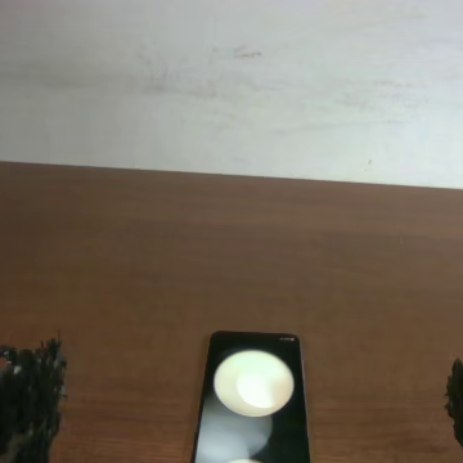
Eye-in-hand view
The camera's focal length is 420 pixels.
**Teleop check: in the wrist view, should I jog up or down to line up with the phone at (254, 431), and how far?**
163mm down.

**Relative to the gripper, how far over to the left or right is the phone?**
6mm to the left.

